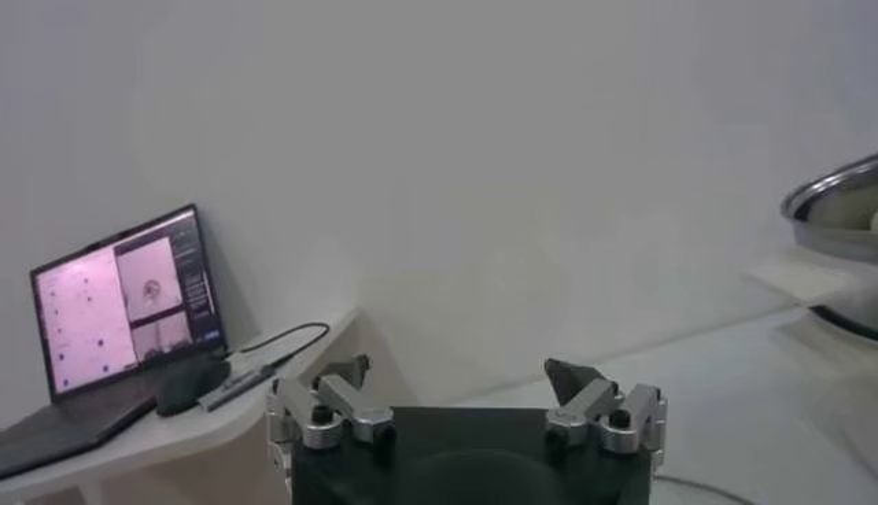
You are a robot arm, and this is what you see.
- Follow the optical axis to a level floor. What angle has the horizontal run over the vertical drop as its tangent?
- 81°
